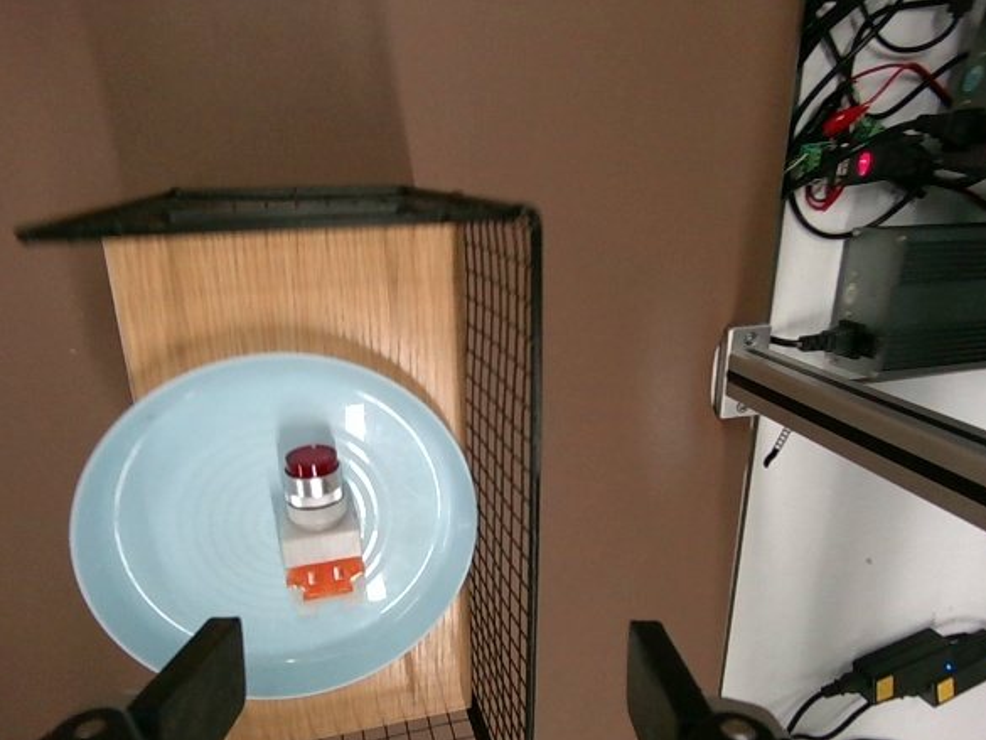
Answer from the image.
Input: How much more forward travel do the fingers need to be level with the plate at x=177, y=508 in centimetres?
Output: 14.4
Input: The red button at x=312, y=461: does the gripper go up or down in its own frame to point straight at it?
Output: up
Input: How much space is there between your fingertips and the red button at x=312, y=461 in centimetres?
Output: 16.1
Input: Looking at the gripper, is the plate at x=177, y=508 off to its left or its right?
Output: left
